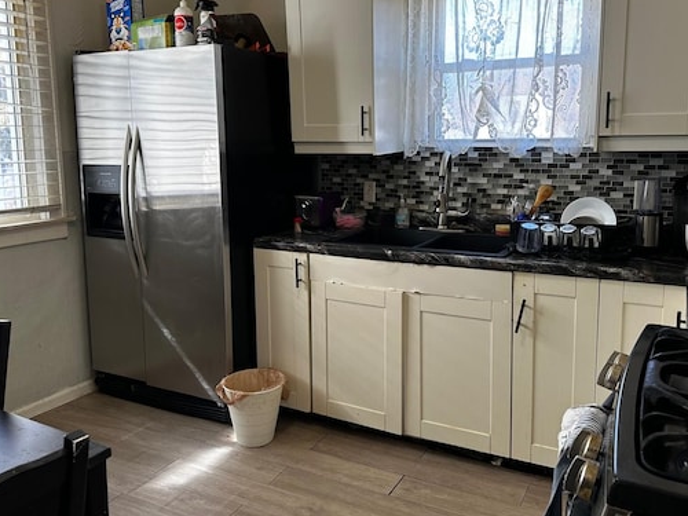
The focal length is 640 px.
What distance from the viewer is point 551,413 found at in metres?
2.41

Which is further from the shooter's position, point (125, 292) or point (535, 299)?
point (125, 292)

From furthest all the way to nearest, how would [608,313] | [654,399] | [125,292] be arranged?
[125,292]
[608,313]
[654,399]

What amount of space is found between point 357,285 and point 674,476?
77.2 inches

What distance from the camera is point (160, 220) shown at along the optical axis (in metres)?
2.99

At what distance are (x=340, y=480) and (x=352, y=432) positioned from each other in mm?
390

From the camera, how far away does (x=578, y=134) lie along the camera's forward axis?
100 inches

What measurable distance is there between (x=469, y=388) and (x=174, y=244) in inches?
58.0

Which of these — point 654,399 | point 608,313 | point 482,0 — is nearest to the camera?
point 654,399

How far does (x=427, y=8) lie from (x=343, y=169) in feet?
3.06

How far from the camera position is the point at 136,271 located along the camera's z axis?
3.13 m

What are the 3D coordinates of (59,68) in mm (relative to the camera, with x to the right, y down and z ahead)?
(-1385, -927, 3126)

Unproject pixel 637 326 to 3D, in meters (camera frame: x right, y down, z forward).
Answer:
(1.01, 0.24, 2.20)

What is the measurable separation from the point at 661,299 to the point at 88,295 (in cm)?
268

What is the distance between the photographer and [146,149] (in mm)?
2951

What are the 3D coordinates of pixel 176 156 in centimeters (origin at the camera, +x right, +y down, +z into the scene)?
(-75, -46, 288)

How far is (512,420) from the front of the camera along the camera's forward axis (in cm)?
249

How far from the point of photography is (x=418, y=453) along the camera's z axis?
273cm

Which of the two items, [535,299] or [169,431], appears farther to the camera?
[169,431]

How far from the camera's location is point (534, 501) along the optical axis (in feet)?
7.78

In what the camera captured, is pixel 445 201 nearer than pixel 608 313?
No

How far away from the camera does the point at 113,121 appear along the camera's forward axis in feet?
9.97

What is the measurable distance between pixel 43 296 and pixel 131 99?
3.47ft
